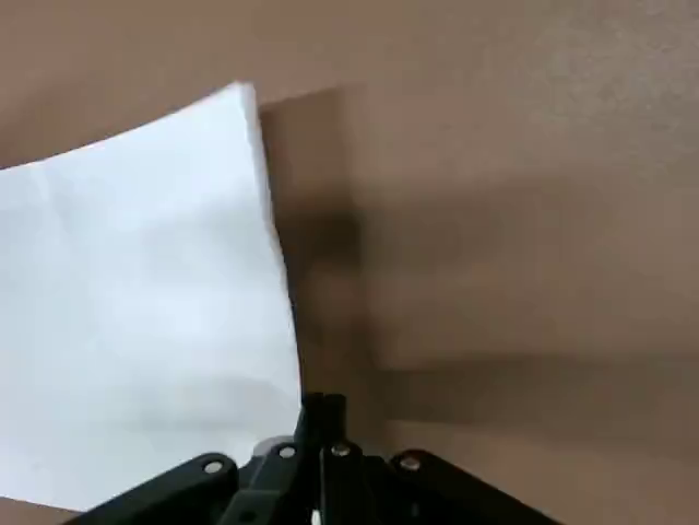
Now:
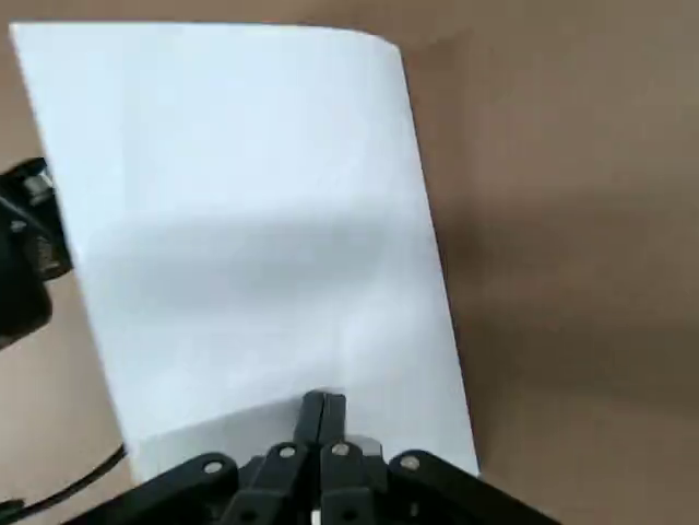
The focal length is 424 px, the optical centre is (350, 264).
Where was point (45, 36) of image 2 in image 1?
out of view
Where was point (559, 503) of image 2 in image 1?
out of view
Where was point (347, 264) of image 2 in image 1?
out of view
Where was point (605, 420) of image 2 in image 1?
hidden
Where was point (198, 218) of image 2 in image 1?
out of view
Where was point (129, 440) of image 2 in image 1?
out of view
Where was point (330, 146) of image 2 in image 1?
out of view
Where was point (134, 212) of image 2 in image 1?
out of view
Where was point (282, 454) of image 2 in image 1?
on the gripper
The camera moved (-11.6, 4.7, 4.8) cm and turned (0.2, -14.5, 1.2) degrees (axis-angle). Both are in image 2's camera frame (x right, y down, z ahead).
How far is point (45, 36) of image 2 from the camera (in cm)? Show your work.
In image 1: out of view, so can't triangulate
Depth ≈ 11.1 cm
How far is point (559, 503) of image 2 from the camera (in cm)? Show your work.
In image 1: out of view, so can't triangulate
Depth ≈ 19.7 cm
